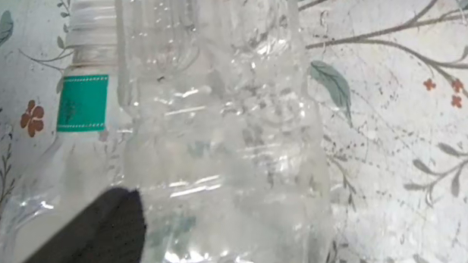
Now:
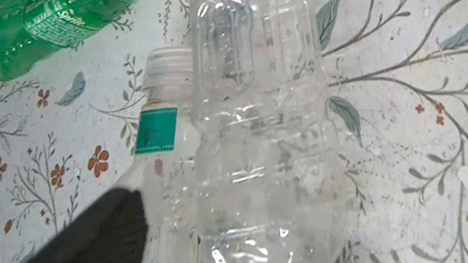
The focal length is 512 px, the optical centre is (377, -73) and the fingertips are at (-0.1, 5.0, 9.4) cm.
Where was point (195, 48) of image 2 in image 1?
[121, 4]
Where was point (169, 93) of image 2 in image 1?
[99, 55]
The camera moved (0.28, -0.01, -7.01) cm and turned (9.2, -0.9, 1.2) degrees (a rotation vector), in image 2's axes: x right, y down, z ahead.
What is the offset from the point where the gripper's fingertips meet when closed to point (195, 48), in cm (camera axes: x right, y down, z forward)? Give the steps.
Same point in image 1: (121, 4)
Lens distortion: small
Without the rotation = (121, 4) rotated by (-9.2, 0.9, -1.2) degrees = (124, 95)
Shift in x = 124 - 195 = -71 px
Pixels from centre = 124 - 377 = -253 px
Depth = (focal length * move right - pixels from centre * move ahead) / shift = (512 * 0.28 - (-253) * (-7.01)) / (-71) = (143.36 - 1773.53) / (-71) = -1630.17 / (-71) = 23.0 cm
Right of the camera: about -8.2 cm
Down from the camera: about 5.1 cm
From the fingertips = (right, down, depth) - fingertips = (-8.2, 5.1, 23.0) - (-0.1, 5.0, 9.4) = (-8.1, 0.1, 13.6) cm
Would the fingertips close on that exact spot? no
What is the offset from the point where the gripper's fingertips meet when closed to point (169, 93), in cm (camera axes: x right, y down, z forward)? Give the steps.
Same point in image 1: (99, 55)
Lens distortion: small
Without the rotation = (99, 55) rotated by (-9.2, 0.9, -1.2) degrees = (98, 151)
Shift in x = 98 - 169 = -71 px
Pixels from centre = 98 - 377 = -279 px
Depth = (focal length * move right - pixels from centre * move ahead) / shift = (512 * 0.28 - (-279) * (-7.01)) / (-71) = (143.36 - 1955.79) / (-71) = -1812.43 / (-71) = 25.5 cm
Right of the camera: about -10.4 cm
Down from the camera: about 7.8 cm
From the fingertips = (right, down, depth) - fingertips = (-10.4, 7.8, 25.5) - (-0.1, 5.0, 9.4) = (-10.3, 2.8, 16.1) cm
Would the fingertips close on that exact spot? no
